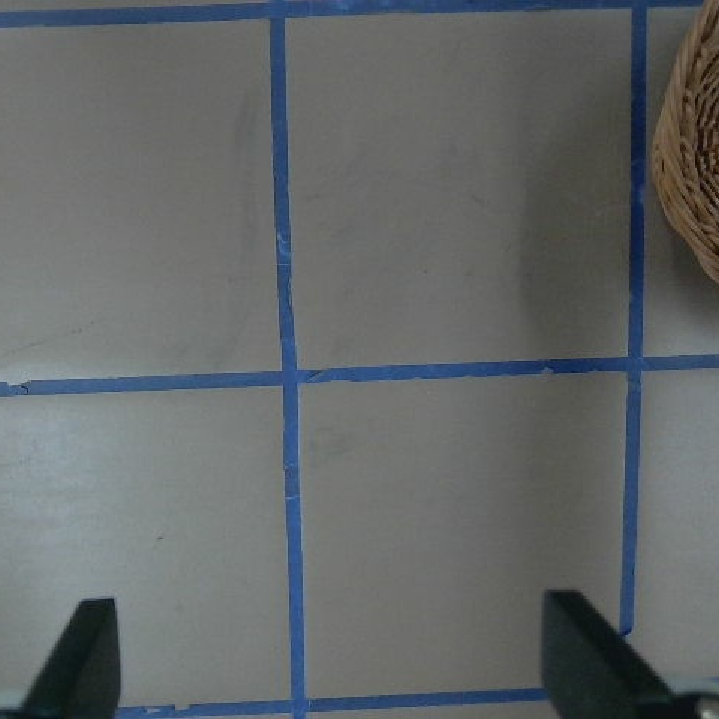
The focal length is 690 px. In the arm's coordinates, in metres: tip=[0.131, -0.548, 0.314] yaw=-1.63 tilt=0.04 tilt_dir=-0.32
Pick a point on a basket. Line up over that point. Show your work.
Basket: pixel (685, 149)
Where the gripper would land: (289, 419)
Error right in the image: about 0.226 m
Error up in the image: about 0.161 m
Image right, in the arm's axes = (cos(yaw), sin(yaw)) = (cos(-1.63), sin(-1.63)) = (-0.059, -0.998)
Image up, in the arm's axes = (-sin(yaw), cos(yaw)) = (0.998, -0.059)
Move = error right * image right + error up * image up = 0.226 * (-0.059, -0.998) + 0.161 * (0.998, -0.059) = (0.147, -0.235) m
Target = tip + move = (0.131, -0.548) + (0.147, -0.235) = (0.278, -0.783) m
Length of the move = sqrt(0.147^2 + (-0.235)^2) = 0.277 m
Already lined up (within 0.02 m)? 0.277 >= 0.02, so no
